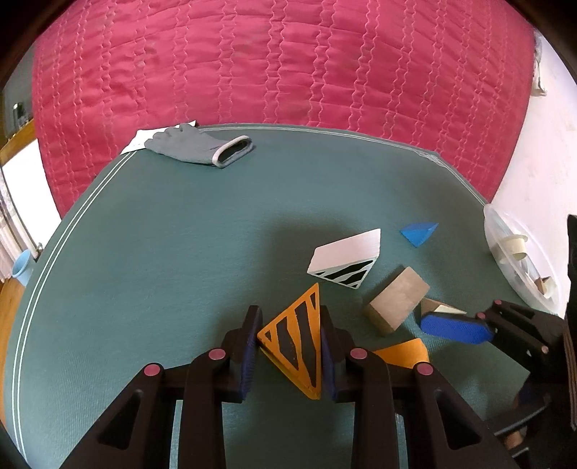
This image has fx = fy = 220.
The depth of point x=336, y=170 is 29.7 centimetres.
Depth comparison of the blue wedge at pixel x=418, y=232 and the grey block at pixel x=396, y=299: the farther is the blue wedge.
From the viewpoint of this photo, the orange striped wedge at pixel x=297, y=341 is 9.6 centimetres away.
The green tabletop at pixel x=144, y=252 sits 16.5 centimetres from the camera.
The scene depth at the white striped wedge at pixel x=344, y=258 is 15.6 centimetres.
The scene depth at point x=285, y=236 is 19.6 centimetres.
The orange striped wedge at pixel x=297, y=341 lies at a distance from the white striped wedge at pixel x=344, y=258 of about 7.9 centimetres.
